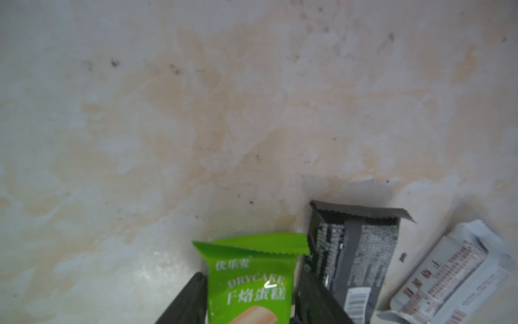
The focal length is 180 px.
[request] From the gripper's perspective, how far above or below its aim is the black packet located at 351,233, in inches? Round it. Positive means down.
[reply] -1
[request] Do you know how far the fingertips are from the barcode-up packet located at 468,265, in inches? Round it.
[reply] 5
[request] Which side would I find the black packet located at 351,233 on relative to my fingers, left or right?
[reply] right
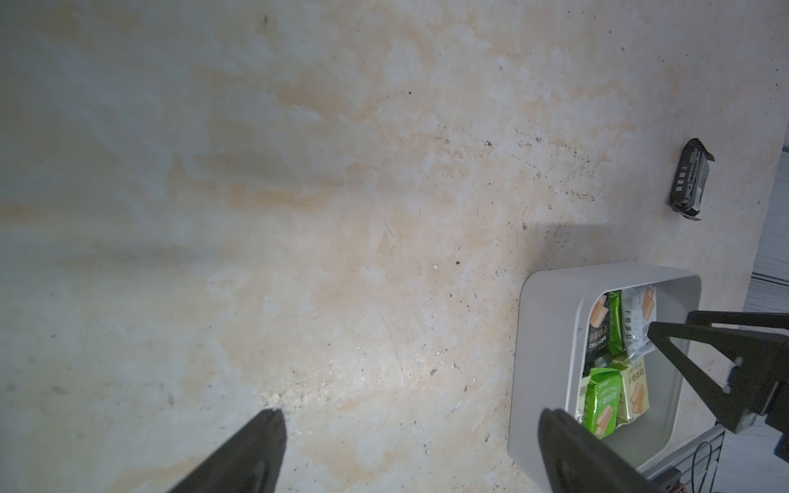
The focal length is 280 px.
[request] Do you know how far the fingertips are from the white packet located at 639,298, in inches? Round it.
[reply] 12
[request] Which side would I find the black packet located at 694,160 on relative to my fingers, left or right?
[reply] right
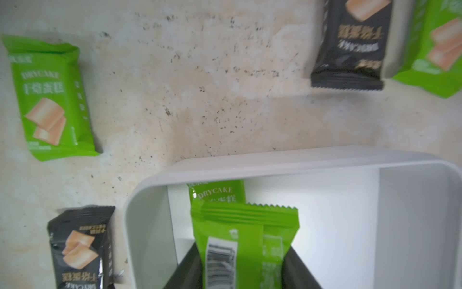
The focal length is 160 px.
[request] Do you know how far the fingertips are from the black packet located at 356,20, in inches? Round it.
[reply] 6
